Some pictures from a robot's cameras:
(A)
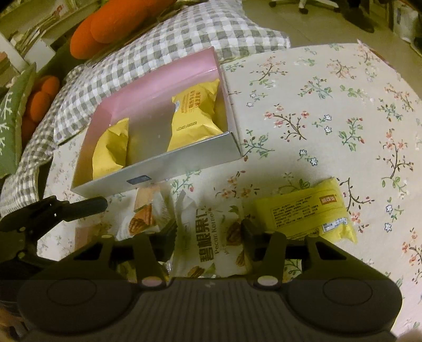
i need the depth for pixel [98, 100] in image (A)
35.3 cm

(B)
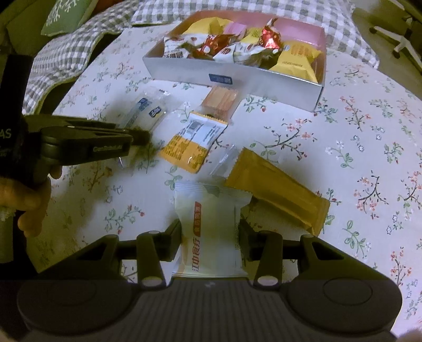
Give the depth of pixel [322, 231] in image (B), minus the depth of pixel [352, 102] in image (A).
-2.6 cm

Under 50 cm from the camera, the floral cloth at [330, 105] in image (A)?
yes

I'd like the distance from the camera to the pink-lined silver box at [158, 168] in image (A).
20.7 cm

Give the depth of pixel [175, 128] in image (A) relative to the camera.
19.9 cm

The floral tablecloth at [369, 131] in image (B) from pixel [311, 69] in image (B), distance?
11.3 cm

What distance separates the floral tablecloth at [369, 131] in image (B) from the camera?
18.7 cm

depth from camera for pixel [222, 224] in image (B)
12.7 cm

